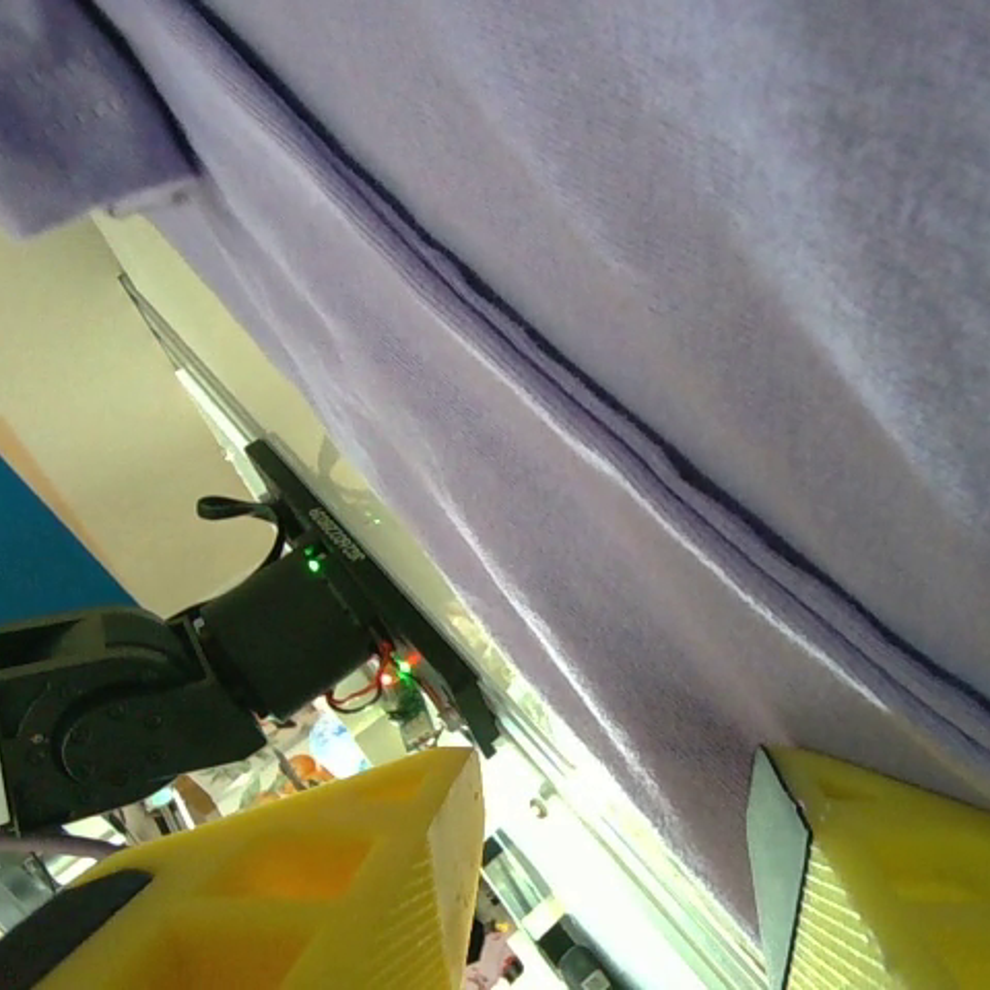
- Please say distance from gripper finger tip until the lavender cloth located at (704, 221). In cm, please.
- 6.4 centimeters
